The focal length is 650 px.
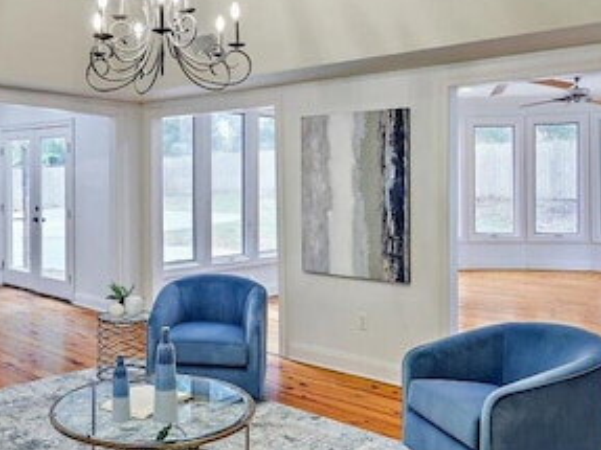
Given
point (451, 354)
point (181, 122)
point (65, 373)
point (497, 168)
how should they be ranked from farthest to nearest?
1. point (497, 168)
2. point (181, 122)
3. point (65, 373)
4. point (451, 354)

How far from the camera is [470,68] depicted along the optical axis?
4465 millimetres

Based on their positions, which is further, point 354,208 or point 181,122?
point 181,122

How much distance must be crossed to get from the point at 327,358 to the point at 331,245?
892 millimetres

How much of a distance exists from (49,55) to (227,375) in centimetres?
299

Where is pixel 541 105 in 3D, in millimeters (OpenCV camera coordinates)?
(3593, -1848, 10344)

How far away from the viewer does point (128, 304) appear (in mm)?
4751

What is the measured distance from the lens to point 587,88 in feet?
31.8

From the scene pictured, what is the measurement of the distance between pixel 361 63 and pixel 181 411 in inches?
105

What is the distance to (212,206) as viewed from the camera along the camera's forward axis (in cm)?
758

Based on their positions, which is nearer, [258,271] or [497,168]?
[258,271]

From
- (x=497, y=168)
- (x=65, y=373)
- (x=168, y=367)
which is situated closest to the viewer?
(x=168, y=367)

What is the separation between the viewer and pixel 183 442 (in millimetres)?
2613

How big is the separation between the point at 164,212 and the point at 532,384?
4900 millimetres

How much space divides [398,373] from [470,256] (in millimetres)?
6214

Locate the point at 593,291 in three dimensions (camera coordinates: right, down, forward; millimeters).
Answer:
(3570, 795, 8700)

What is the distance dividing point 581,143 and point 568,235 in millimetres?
1417

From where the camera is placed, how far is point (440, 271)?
4.68m

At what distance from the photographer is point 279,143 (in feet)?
17.7

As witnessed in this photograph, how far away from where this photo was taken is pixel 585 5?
3.46 metres

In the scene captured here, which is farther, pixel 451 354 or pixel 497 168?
pixel 497 168

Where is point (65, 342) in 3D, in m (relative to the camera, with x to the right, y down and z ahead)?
(-2.11, 1.04, 5.66)

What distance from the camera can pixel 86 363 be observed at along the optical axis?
5.07 meters
